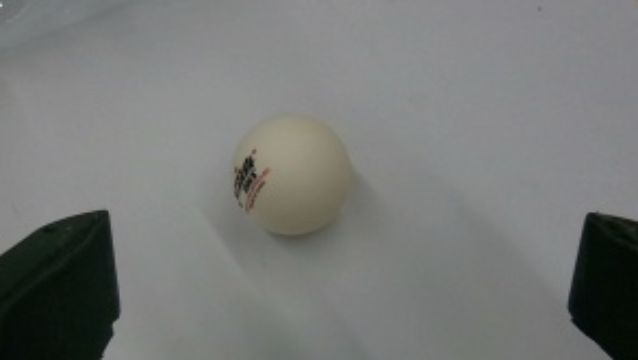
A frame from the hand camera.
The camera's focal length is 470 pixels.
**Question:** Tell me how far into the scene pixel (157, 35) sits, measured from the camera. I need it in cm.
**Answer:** 21.1 centimeters

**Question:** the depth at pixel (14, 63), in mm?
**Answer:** 197 millimeters

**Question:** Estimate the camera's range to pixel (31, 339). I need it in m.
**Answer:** 0.060 meters

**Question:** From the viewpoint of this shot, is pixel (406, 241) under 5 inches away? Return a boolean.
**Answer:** false

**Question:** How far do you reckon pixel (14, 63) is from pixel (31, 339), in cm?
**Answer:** 17.9 centimeters

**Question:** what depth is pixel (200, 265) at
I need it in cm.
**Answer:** 15.8 centimeters

